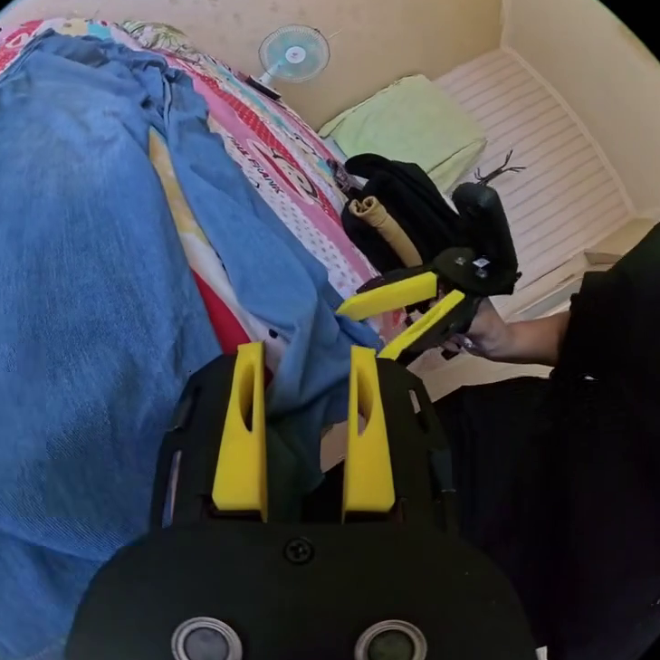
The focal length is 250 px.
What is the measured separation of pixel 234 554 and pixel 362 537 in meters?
0.03

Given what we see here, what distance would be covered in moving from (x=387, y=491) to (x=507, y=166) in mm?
3065

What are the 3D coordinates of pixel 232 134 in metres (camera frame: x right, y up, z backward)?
(-0.214, 0.458, -0.467)

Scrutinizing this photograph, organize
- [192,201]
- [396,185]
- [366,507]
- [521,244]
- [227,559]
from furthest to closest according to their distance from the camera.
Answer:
[521,244] > [396,185] > [192,201] > [366,507] > [227,559]

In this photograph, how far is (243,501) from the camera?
0.06 meters

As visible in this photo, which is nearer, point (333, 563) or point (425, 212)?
point (333, 563)

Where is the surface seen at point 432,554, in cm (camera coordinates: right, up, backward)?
(2.5, -5.1, -4.2)

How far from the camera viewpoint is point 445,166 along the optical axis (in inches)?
78.49

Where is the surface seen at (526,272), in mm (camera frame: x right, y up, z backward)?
(2042, 627, -2190)

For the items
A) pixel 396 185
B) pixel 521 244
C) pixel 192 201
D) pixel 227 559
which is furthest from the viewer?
pixel 521 244

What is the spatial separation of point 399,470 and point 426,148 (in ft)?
8.90

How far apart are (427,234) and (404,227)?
0.206ft

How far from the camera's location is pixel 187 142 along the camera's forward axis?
268mm

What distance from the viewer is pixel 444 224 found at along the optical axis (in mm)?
601

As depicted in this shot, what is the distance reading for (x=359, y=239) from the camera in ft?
2.03

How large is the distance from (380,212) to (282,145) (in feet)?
1.36

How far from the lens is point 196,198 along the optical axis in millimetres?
223

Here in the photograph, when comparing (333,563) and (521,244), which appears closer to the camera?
(333,563)

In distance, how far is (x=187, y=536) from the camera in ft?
0.13

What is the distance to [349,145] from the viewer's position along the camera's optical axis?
212.0 centimetres

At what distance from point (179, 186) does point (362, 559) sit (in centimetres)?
33.2

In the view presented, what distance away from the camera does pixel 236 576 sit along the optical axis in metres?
0.04
